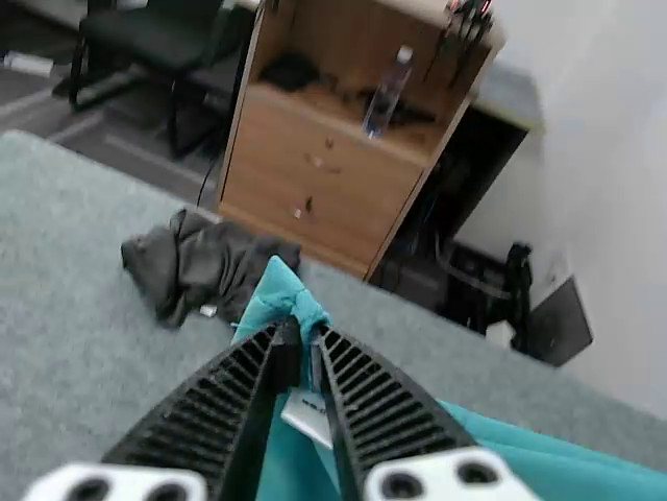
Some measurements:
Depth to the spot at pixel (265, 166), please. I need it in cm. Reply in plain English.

It's about 120.1 cm away.

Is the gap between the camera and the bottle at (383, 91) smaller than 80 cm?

no

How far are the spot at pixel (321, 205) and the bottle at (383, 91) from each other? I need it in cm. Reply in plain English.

About 32.0 cm, straight-line.

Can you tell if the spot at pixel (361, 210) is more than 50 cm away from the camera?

yes

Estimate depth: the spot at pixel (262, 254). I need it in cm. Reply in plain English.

I'd say 55.9 cm.

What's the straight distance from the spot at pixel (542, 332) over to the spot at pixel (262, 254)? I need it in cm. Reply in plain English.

Roughly 88.8 cm in a straight line.

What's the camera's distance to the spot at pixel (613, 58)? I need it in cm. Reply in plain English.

Somewhere near 115.2 cm.

